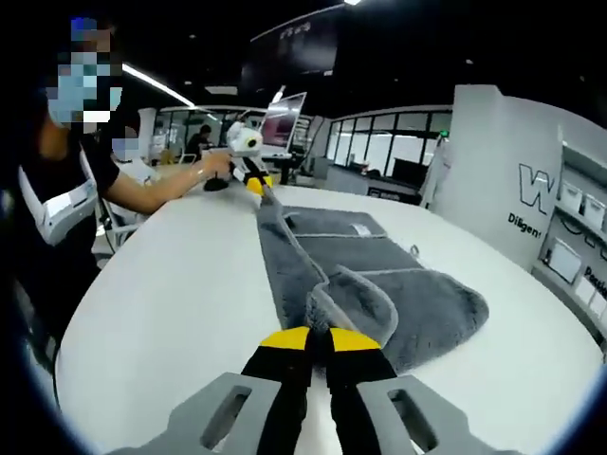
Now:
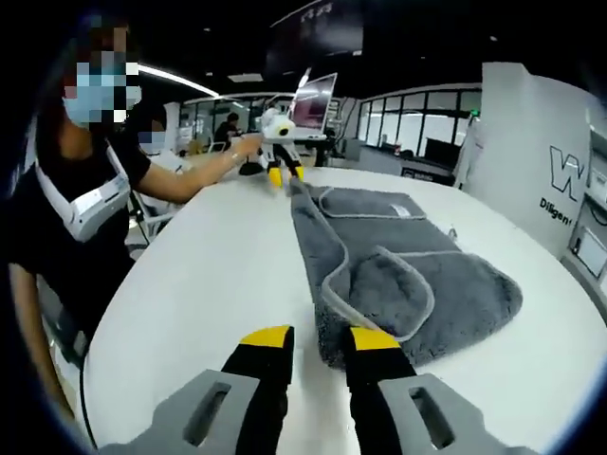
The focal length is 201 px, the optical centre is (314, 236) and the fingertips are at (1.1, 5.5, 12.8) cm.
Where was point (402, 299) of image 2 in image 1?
[366, 316]
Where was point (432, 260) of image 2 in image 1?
[394, 277]
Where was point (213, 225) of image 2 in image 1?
[177, 238]
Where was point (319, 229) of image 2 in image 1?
[287, 246]
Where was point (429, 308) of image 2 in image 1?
[393, 323]
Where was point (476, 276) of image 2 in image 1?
[439, 291]
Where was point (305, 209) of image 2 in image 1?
[274, 225]
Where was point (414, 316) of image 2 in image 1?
[380, 331]
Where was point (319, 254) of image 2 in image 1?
[286, 271]
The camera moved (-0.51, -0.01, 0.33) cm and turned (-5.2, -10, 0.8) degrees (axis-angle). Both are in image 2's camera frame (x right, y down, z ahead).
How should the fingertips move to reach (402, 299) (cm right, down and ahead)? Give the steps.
Same point in image 1: (366, 316)
Lens distortion: small
With the camera's turn undone = (366, 316) rotated by (5.2, 10, -0.8) degrees = (404, 299)
Disparity in x = 404 − 402 = 2 px, too small to triangulate
Estimated depth ≈ 18.8 cm
Right of the camera ≈ 9.2 cm
Down from the camera ≈ 6.6 cm
Offset = (right, down, depth) − fingertips = (9.2, 6.6, 18.8) − (1.1, 5.5, 12.8) = (8.1, 1.1, 6.0) cm
Between the fingers? no
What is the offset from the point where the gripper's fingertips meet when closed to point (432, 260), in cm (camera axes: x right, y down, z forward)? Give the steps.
Same point in image 1: (394, 277)
Lens distortion: too large to triangulate
Estimated depth ≈ 26.1 cm
Right of the camera ≈ 17.6 cm
Down from the camera ≈ 3.5 cm
Offset = (right, down, depth) − fingertips = (17.6, 3.5, 26.1) − (1.1, 5.5, 12.8) = (16.5, -2.0, 13.3) cm
Between the fingers? no
